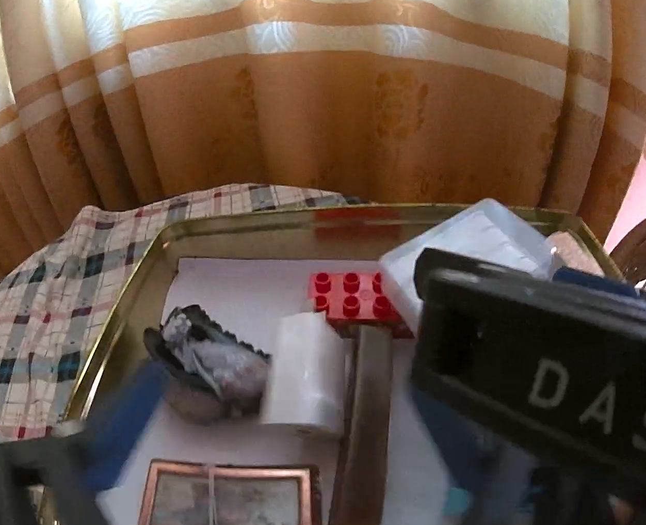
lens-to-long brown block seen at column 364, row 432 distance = 11 cm
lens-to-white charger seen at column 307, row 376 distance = 11 cm
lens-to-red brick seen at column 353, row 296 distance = 16 cm
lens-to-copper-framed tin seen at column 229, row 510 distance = 9 cm
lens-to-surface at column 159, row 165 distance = 37 cm
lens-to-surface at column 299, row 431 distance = 12 cm
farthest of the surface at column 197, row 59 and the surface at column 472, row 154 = The surface at column 472, row 154
